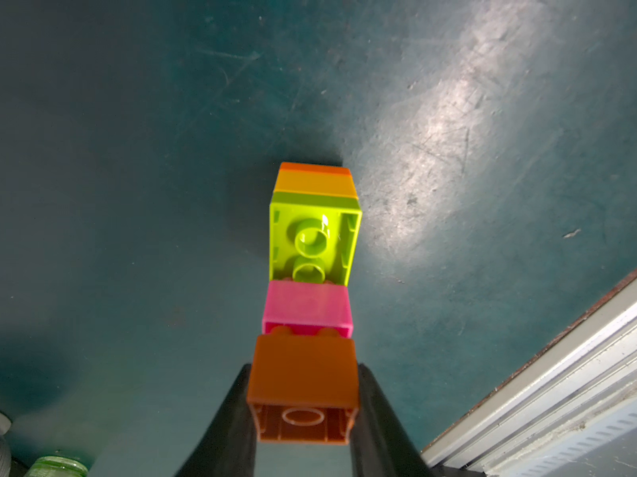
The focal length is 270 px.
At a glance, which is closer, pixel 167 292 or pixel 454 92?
pixel 454 92

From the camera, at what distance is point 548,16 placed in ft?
0.32

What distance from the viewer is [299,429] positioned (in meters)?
0.09

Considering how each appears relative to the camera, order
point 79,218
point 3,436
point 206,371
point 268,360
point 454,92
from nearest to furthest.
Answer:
point 268,360, point 454,92, point 79,218, point 206,371, point 3,436

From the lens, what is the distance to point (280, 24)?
9.5 centimetres

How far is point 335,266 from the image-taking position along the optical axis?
4.18 inches

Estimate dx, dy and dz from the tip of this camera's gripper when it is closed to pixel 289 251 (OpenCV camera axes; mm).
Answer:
(-7, -44, 5)

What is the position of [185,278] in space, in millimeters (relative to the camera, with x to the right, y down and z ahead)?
(-80, 22, 158)

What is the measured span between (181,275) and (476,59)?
0.17 m

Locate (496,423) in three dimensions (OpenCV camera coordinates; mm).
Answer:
(169, 166, 266)

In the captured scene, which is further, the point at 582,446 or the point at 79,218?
the point at 582,446

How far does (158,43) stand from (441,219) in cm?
14.4

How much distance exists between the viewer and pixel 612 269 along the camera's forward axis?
0.537ft

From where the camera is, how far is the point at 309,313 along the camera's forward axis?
0.09m

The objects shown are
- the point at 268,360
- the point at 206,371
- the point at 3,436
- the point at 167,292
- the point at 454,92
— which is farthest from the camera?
the point at 3,436

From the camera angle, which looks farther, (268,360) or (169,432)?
(169,432)

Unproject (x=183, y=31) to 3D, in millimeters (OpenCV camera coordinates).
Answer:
(-50, -71, 94)

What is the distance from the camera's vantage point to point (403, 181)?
0.13 m

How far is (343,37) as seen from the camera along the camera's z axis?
9.8 centimetres

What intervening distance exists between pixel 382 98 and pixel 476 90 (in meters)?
0.04

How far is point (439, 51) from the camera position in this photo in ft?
0.33

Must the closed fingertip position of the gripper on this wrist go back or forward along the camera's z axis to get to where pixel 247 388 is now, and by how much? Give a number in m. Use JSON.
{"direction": "back", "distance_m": 0.019}

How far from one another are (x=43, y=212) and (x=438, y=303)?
229 mm

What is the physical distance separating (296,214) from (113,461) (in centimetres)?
39.5

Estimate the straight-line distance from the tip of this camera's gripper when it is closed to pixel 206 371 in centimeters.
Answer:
15.1

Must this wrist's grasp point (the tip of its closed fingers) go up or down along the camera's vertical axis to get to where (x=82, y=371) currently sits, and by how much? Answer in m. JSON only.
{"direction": "down", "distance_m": 0.051}

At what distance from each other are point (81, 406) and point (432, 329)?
1.012ft
